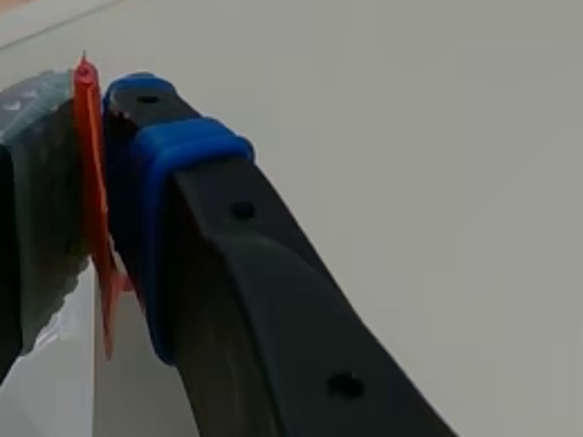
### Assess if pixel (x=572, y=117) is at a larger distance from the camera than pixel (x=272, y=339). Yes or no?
yes

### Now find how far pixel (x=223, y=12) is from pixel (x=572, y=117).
15.2 centimetres

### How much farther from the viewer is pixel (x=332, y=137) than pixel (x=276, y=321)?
28.3 centimetres

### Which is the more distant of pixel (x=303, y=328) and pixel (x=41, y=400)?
pixel (x=41, y=400)

